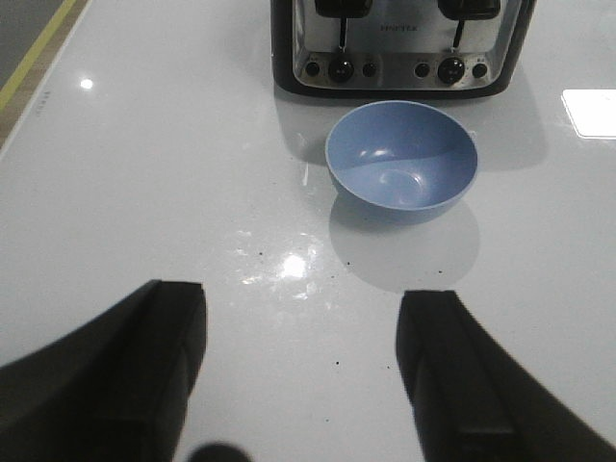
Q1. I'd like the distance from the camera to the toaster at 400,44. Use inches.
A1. 19in

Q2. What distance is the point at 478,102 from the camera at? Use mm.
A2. 541mm

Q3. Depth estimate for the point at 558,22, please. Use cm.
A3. 63cm

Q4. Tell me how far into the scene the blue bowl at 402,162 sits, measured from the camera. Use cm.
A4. 48cm

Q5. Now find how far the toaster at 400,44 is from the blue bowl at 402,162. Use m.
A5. 0.12m

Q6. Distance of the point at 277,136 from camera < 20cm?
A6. no

